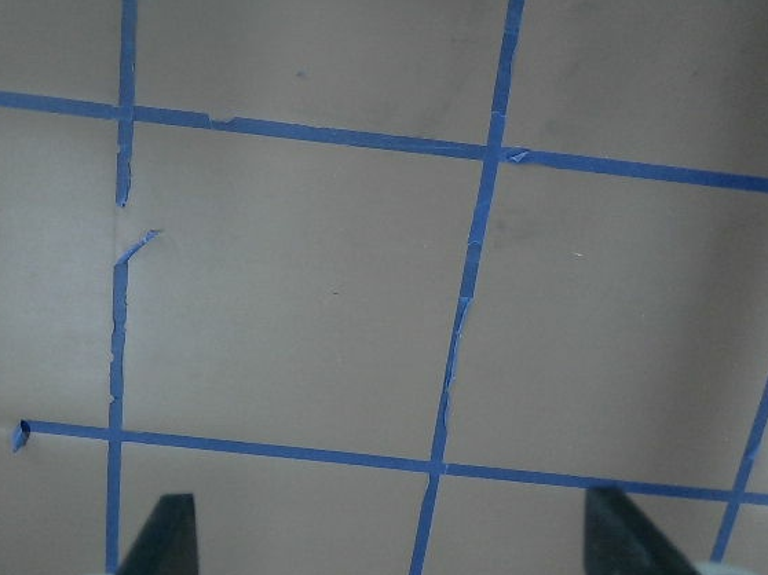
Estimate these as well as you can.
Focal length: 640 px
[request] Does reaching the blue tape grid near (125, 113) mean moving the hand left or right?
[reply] left
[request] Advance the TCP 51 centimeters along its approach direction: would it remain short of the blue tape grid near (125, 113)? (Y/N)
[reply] N.
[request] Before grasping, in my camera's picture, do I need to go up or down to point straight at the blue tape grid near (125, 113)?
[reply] up
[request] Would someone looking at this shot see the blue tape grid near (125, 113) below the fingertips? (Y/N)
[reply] N.
